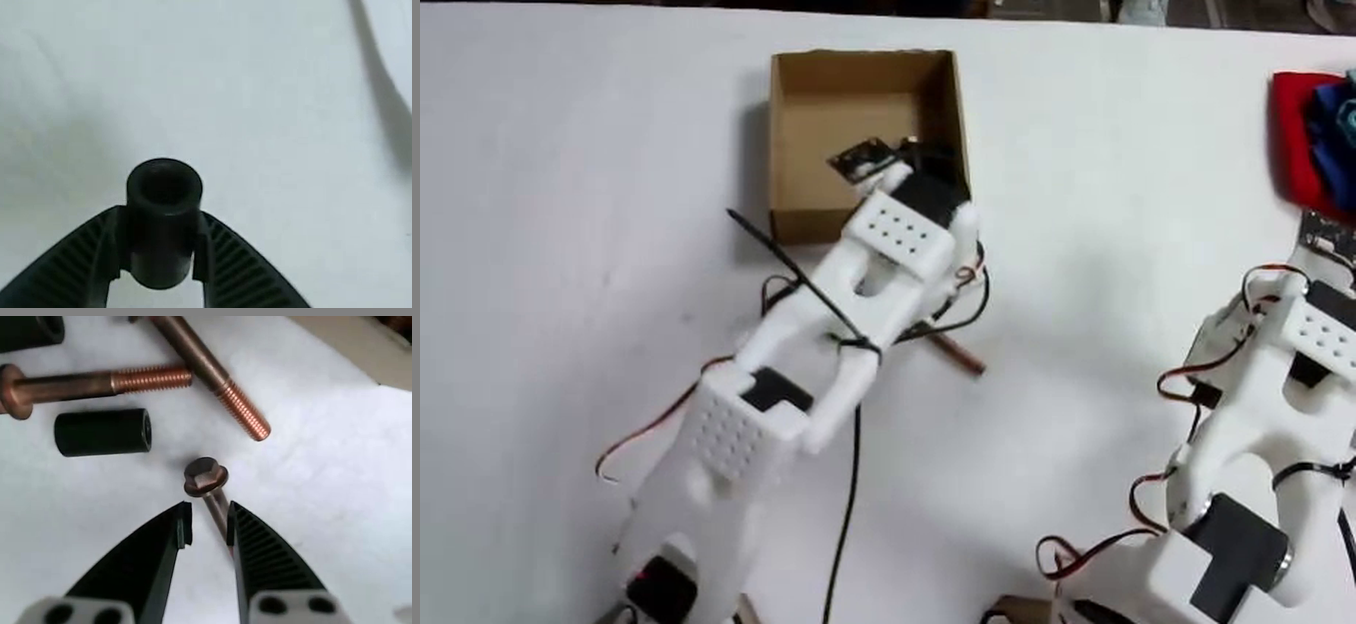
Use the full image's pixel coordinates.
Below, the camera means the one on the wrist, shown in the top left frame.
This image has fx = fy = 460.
pixel (264, 168) depth ... 16cm.
the upright black sleeve at pixel (164, 192) depth ... 13cm.
pixel (78, 70) depth ... 15cm.
